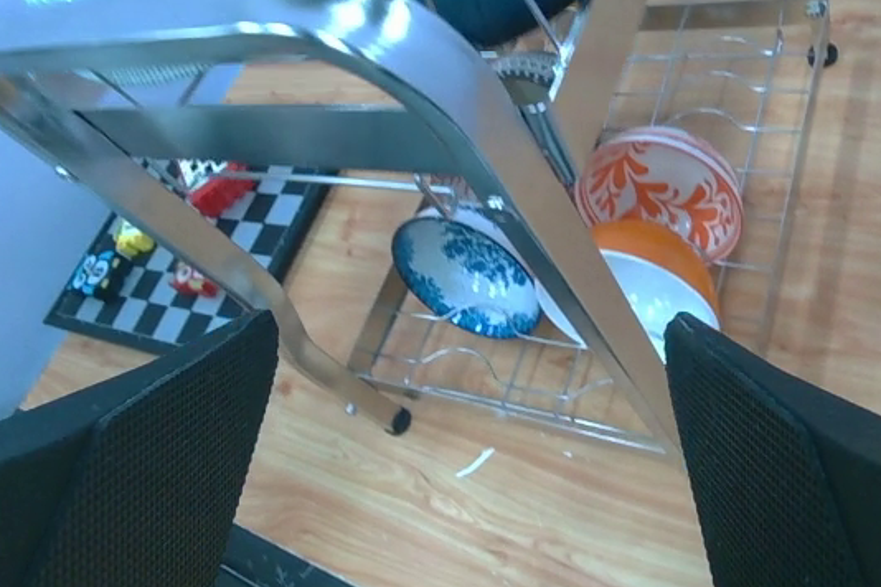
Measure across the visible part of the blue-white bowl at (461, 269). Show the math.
True size ≈ 11.5 cm
Opposite edges: (413, 219), (527, 333)
Apparent size = √((527 - 413)² + (333 - 219)²) = 161 px
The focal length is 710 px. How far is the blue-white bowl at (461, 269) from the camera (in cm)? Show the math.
Distance from the camera = focal length · true size / apparent size = 710 · 11.5 / 161 = 50.7 cm
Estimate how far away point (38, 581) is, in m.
0.073
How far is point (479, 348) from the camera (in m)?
0.575
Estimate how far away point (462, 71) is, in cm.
15.0
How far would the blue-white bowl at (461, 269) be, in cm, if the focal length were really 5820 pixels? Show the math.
Distance from the camera = focal length · true size / apparent size = 5820 · 11.5 / 161 = 415.7 cm
